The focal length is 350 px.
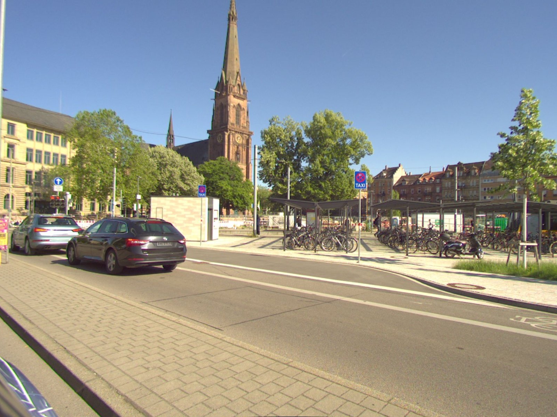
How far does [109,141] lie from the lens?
6433 cm

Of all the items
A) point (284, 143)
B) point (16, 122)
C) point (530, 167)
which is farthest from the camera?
point (16, 122)

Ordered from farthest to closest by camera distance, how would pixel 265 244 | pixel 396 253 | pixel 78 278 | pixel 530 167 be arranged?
pixel 265 244
pixel 396 253
pixel 530 167
pixel 78 278

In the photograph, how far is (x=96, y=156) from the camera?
61204 mm

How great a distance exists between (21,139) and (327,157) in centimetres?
5886

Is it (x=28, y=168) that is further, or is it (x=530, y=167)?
(x=28, y=168)

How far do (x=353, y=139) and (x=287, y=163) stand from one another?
12636 mm

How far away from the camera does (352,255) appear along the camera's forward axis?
16114 millimetres

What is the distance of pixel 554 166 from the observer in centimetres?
1049

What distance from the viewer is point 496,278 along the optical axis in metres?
9.30

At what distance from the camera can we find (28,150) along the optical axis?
71.0m

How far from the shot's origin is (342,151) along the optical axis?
58977mm

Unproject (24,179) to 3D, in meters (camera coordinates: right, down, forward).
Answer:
(-49.23, -5.54, 69.65)

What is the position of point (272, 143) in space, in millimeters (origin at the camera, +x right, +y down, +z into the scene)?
(-1127, -11548, 63671)

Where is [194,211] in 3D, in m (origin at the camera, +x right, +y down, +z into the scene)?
(-5.33, 0.19, 22.37)

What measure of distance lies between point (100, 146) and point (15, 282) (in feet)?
228

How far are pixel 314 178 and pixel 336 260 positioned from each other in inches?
1852

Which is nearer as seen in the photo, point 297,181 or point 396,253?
point 396,253

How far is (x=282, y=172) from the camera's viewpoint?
61429mm

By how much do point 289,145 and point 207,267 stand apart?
5979 cm

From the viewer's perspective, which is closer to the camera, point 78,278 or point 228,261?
point 78,278

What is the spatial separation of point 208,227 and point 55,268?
13.4 m

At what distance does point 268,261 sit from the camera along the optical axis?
12715 mm
